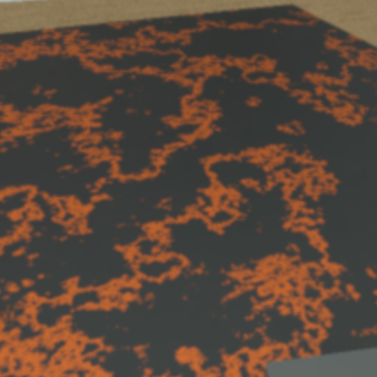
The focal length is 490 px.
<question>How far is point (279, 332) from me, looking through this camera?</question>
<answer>369 millimetres</answer>
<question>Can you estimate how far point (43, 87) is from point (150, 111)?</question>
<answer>163 millimetres</answer>
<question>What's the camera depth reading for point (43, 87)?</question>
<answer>758 millimetres</answer>
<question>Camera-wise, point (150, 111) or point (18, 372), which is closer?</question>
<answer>point (18, 372)</answer>
